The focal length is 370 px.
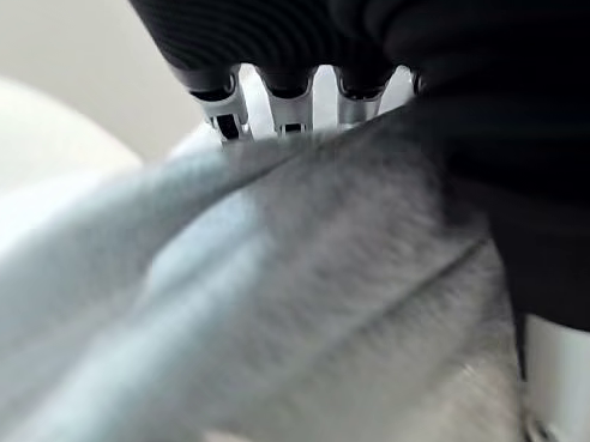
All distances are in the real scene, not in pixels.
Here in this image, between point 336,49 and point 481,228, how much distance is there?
6.0 centimetres

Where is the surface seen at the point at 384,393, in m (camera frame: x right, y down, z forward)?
(0.025, 0.049, 0.103)

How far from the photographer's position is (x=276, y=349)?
10.5 centimetres

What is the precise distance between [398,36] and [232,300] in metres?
0.077

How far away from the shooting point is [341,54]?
0.273 ft

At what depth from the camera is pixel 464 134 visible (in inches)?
2.36

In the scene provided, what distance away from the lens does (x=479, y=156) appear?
61mm

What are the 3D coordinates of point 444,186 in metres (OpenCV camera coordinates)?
(0.041, -0.010, 0.102)

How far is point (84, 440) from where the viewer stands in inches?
4.07

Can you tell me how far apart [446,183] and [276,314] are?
2.35 inches

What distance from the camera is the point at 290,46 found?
79 mm

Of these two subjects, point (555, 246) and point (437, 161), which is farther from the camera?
point (437, 161)

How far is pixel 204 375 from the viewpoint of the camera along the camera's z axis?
0.106m

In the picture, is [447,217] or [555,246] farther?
[447,217]

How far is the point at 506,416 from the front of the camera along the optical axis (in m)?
0.098

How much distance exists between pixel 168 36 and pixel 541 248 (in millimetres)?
82

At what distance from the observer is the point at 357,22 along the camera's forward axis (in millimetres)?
63

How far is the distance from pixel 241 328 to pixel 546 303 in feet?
0.244

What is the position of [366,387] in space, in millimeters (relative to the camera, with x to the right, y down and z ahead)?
(20, 47, 104)

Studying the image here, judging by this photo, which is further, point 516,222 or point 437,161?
point 437,161
